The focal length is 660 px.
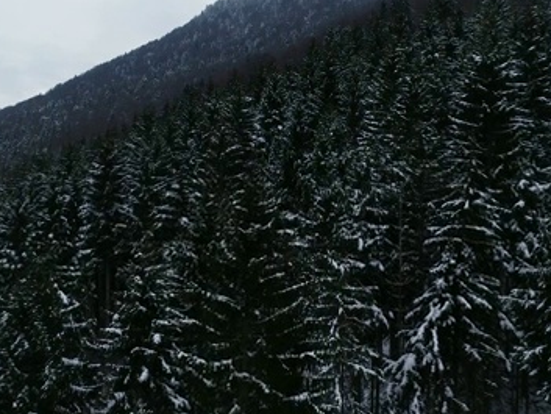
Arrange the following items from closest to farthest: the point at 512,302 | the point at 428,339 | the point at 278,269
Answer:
the point at 278,269 < the point at 428,339 < the point at 512,302

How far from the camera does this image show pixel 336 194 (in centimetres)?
2960

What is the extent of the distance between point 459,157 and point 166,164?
24.1 m

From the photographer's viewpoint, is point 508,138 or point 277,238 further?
point 508,138

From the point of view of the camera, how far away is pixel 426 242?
76.5 ft

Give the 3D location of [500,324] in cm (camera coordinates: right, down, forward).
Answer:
(819, 427, 2327)

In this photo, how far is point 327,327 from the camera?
22.5 metres

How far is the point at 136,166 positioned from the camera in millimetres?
47152

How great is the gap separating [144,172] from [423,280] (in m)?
24.5

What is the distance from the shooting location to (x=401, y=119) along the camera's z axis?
34.2 meters

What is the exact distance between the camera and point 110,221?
44.0 m

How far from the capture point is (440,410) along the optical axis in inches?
873

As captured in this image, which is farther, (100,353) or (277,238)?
(100,353)

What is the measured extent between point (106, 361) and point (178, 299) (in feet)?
26.5

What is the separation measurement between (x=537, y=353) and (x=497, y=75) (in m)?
13.0

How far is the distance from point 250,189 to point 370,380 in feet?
44.7

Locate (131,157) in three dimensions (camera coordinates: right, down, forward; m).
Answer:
(-10.22, -3.56, 48.69)

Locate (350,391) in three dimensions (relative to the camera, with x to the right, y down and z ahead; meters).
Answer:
(2.87, 7.05, 24.85)

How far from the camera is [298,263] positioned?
20.2 meters

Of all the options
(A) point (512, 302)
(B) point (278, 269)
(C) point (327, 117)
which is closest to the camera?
(B) point (278, 269)

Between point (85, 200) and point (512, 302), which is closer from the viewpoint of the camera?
point (512, 302)

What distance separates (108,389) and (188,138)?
32.4m

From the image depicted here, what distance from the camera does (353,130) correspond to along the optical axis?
41.3m
